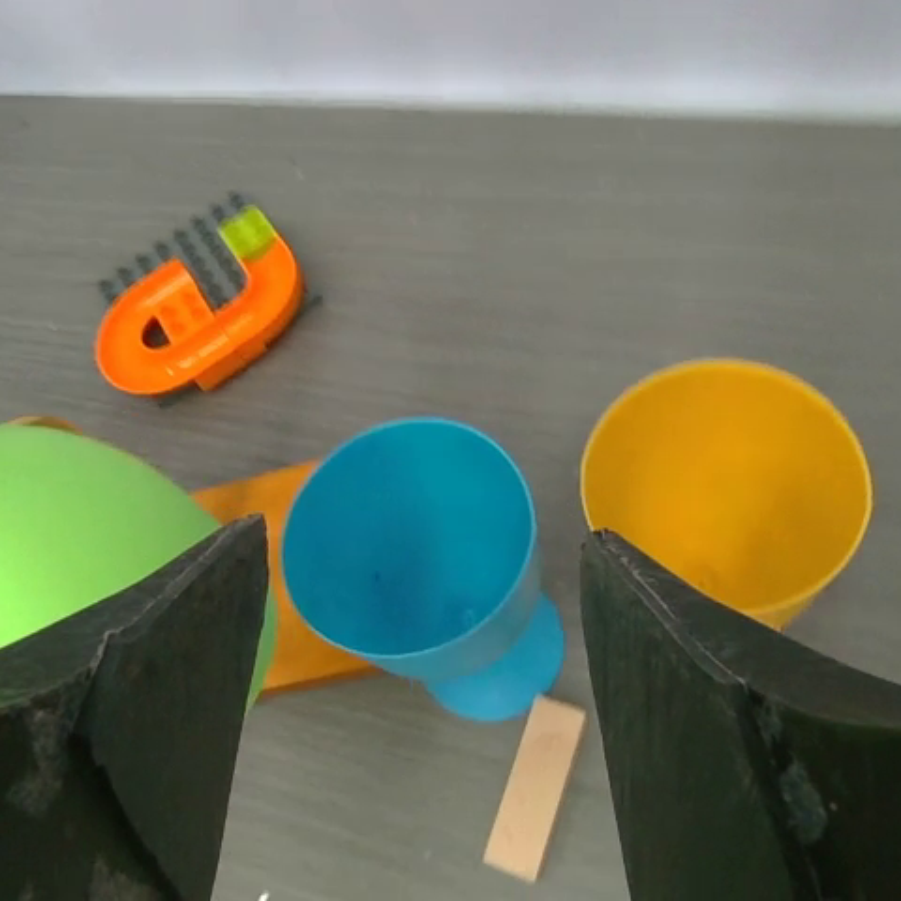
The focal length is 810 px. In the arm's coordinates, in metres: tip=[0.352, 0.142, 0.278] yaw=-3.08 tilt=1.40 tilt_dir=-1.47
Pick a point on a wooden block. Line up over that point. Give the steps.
Wooden block: pixel (537, 789)
Where the gripper would land: (569, 758)
Gap right in the picture ≈ -0.015 m
Gap up in the picture ≈ -0.013 m
Picture right, in the arm's axes = (cos(yaw), sin(yaw)) = (cos(-3.08), sin(-3.08)) = (-0.998, -0.062)
Picture up, in the arm's axes = (-sin(yaw), cos(yaw)) = (0.062, -0.998)
Move = gap right * picture right + gap up * picture up = -0.015 * (-0.998, -0.062) + (-0.013) * (0.062, -0.998) = (0.014, 0.014) m
Target = tip + move = (0.352, 0.142) + (0.014, 0.014) = (0.366, 0.156) m
Length of the move = sqrt(0.014^2 + 0.014^2) = 0.01980 m
Already lined up (within 0.02 m)? 0.01980 < 0.02, so yes
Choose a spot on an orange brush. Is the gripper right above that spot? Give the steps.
Orange brush: pixel (205, 310)
Where the gripper would land: (569, 758)
Gap right in the picture ≈ -0.207 m
Gap up in the picture ≈ 0.276 m
Picture right, in the arm's axes = (cos(yaw), sin(yaw)) = (cos(-3.08), sin(-3.08)) = (-0.998, -0.062)
Picture up, in the arm's axes = (-sin(yaw), cos(yaw)) = (0.062, -0.998)
Move = gap right * picture right + gap up * picture up = -0.207 * (-0.998, -0.062) + 0.276 * (0.062, -0.998) = (0.224, -0.263) m
Target = tip + move = (0.352, 0.142) + (0.224, -0.263) = (0.576, -0.121) m
Length of the move = sqrt(0.224^2 + (-0.263)^2) = 0.345 m
Lined up (within 0.02 m)? 0.345 >= 0.02, so no
